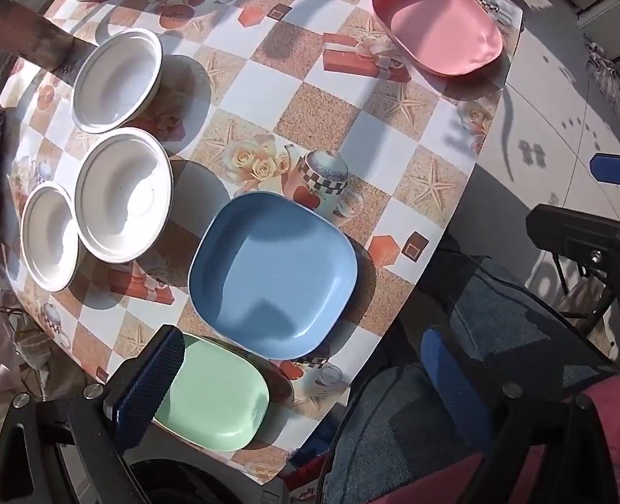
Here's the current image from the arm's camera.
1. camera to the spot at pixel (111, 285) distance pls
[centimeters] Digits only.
29.2
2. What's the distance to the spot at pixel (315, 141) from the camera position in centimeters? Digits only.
27.1
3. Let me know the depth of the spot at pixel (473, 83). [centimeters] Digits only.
25.6
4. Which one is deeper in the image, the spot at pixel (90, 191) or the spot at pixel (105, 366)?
spot at pixel (105, 366)
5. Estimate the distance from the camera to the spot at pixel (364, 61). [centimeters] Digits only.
25.9
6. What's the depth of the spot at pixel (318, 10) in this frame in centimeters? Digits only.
25.2
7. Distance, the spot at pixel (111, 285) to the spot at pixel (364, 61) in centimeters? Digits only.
37.7
